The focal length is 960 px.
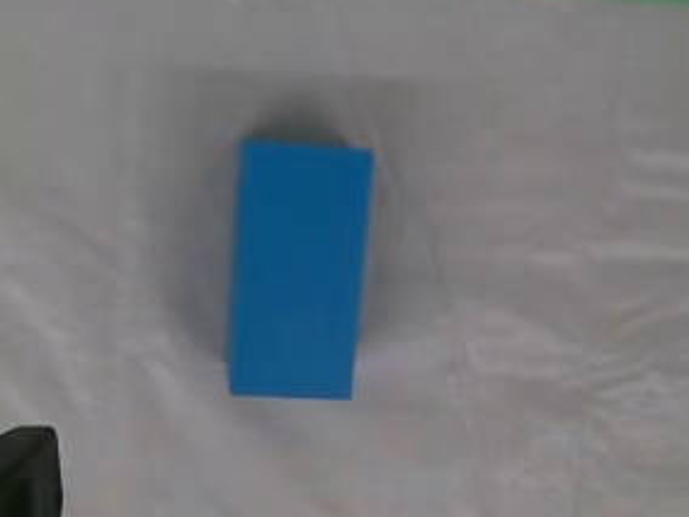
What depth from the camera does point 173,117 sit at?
31.6 centimetres

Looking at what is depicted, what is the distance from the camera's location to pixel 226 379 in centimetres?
30.1

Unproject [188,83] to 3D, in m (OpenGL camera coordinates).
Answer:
(-0.052, 0.057, -0.316)

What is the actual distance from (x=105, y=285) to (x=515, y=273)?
0.465 ft

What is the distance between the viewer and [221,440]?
0.334 m

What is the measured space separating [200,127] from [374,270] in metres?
0.077

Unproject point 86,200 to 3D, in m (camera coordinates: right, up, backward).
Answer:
(-0.086, 0.019, -0.316)

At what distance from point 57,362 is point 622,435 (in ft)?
0.673

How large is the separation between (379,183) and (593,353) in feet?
0.327

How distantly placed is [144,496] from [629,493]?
0.588 feet

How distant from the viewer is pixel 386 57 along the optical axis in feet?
1.056

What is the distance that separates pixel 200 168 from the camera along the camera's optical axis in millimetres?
319

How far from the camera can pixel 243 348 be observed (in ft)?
0.973

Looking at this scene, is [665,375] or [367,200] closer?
[367,200]

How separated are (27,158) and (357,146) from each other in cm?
10.9

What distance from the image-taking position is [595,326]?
34.4cm

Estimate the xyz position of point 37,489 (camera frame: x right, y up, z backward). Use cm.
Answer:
(-3.2, -2.4, -9.7)

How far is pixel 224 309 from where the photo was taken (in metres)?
0.327

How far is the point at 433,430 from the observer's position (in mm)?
343

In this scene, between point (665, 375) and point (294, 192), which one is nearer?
point (294, 192)
